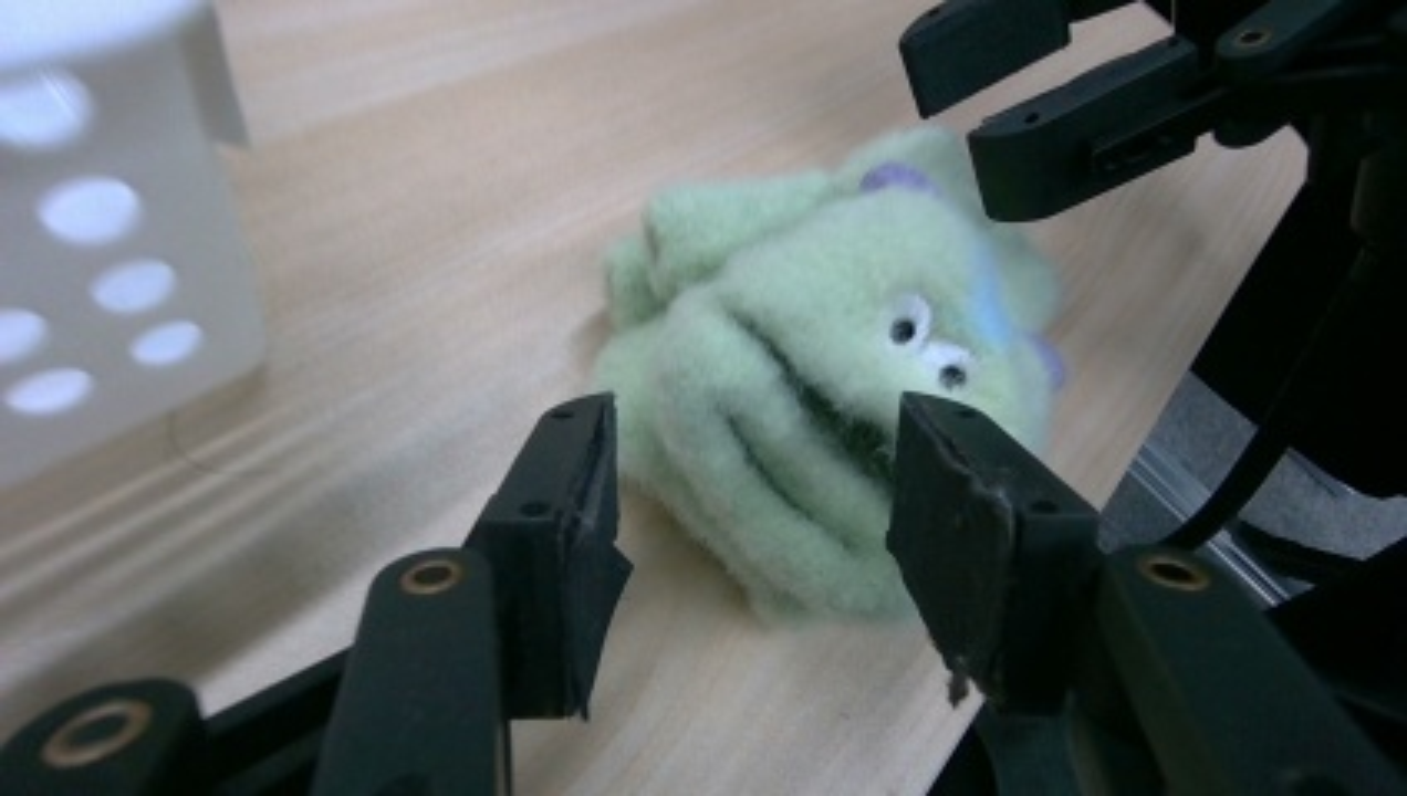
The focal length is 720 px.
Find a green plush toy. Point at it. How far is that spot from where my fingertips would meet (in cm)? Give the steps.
Where the fingertips would meet: pixel (764, 446), depth: about 11.4 cm
Green plush toy: pixel (824, 290), depth: about 11.8 cm
Forward = object depth - fingertip depth = 11.8 - 11.4 = 0.4 cm
Right of the fingertips: about 1.0 cm
Down from the fingertips: about -2.5 cm
Straight-line distance = sqrt(forward^2 + right^2 + down^2) = sqrt(0.4^2 + 1.0^2 + (-2.5)^2) = 2.7 cm
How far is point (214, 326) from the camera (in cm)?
11.1
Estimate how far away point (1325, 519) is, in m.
1.09
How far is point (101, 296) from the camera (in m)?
0.09
